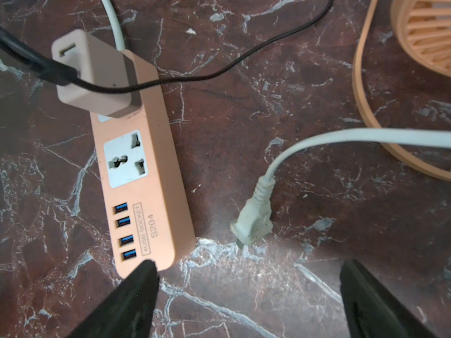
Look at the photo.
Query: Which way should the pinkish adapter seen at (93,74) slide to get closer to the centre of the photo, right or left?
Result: Right.
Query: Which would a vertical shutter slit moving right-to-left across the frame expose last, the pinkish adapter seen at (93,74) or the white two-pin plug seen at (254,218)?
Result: The pinkish adapter.
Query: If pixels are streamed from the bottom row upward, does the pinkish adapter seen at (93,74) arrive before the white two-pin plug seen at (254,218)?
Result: No.
